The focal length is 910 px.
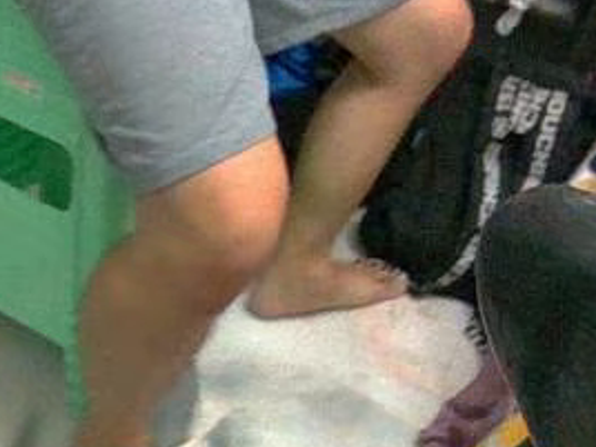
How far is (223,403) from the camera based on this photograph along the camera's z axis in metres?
1.128

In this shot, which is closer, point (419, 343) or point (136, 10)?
point (136, 10)

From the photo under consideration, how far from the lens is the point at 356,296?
1.293 m

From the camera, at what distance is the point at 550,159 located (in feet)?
4.205

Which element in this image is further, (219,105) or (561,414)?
(219,105)

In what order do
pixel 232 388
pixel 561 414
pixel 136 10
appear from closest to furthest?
pixel 561 414, pixel 136 10, pixel 232 388

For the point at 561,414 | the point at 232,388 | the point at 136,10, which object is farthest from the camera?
the point at 232,388

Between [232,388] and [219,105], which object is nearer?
[219,105]

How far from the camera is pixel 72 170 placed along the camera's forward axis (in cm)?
100.1

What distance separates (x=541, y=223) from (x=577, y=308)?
0.012 m

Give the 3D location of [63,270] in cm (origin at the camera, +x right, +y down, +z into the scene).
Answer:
(-26.1, 5.3, 98.9)

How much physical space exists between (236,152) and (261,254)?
0.284 ft

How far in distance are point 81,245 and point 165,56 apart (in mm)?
316

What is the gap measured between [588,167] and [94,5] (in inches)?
27.78

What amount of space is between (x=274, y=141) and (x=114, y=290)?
188 millimetres

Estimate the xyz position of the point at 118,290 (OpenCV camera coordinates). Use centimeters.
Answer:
(-15.5, 5.8, 77.2)

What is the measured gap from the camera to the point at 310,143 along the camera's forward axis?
107.9 centimetres

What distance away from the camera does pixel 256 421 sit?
3.669ft

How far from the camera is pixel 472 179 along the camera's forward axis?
1308mm

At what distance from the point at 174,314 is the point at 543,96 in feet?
2.312

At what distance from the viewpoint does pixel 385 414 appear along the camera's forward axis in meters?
1.172

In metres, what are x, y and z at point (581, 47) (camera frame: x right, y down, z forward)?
(0.364, -0.231, 1.255)

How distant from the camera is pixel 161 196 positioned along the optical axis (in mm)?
719
